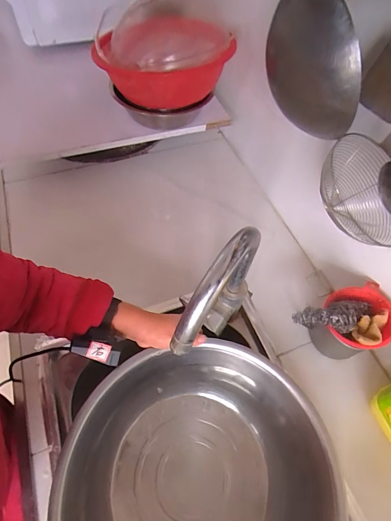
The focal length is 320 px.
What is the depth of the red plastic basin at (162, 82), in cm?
65.4
